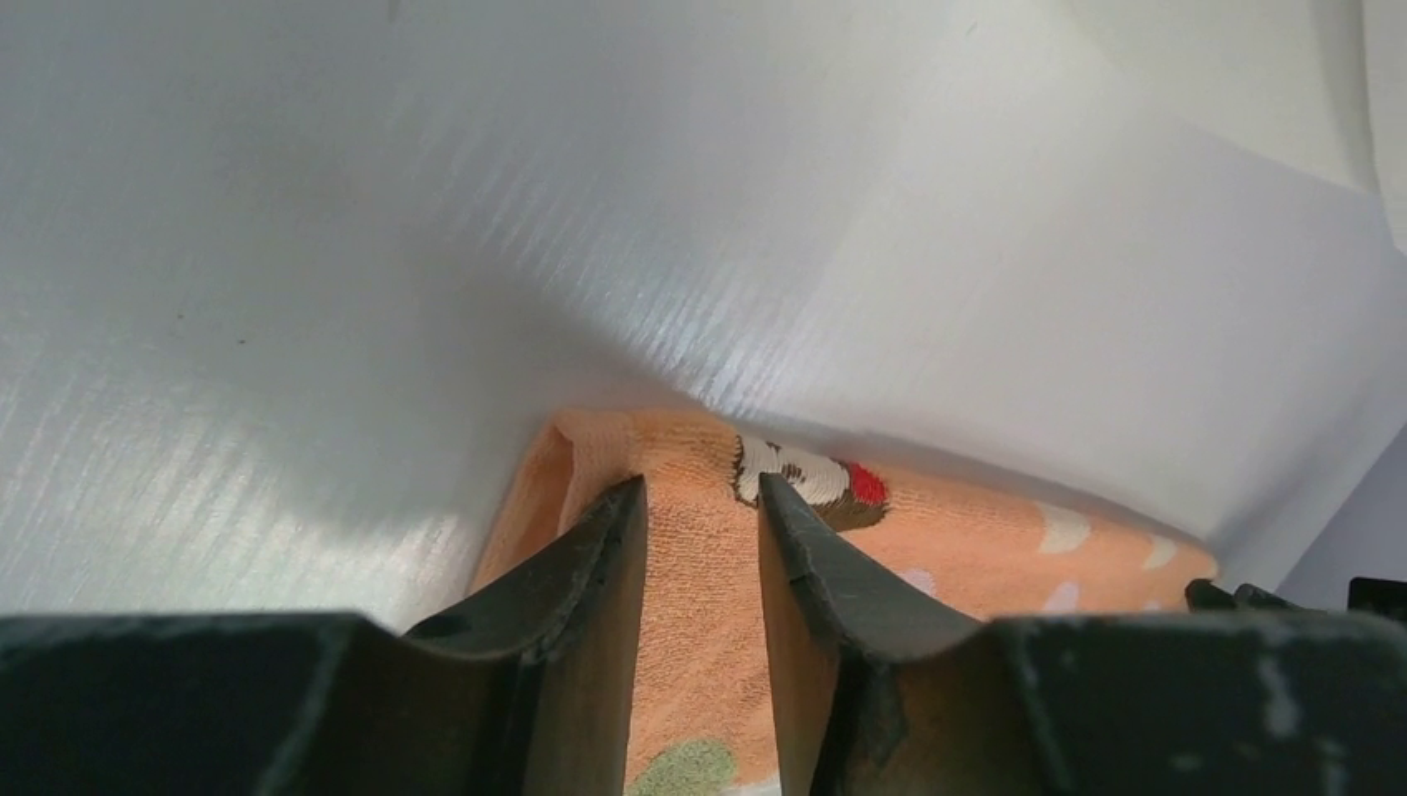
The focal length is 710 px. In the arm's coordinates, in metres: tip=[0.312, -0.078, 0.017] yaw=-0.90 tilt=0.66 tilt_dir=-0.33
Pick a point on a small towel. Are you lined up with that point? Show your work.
Small towel: at (1004, 554)
Spot straight below the gripper: (688, 475)
Error right in the picture ≈ 0.128 m
Error up in the picture ≈ -0.086 m
Picture right, in the arm's axes = (cos(yaw), sin(yaw)) = (cos(-0.90), sin(-0.90)) = (0.622, -0.783)
Picture up, in the arm's axes = (-sin(yaw), cos(yaw)) = (0.783, 0.622)
Move = error right × picture right + error up × picture up = 0.128 × (0.622, -0.783) + (-0.086) × (0.783, 0.622) = (0.012, -0.154) m
Target = tip + move = (0.312, -0.078) + (0.012, -0.154) = (0.324, -0.232) m
Distance to move = √(0.012² + (-0.154)²) = 0.154 m
Lined up (within 0.02 m)? 0.154 ≥ 0.02, so no
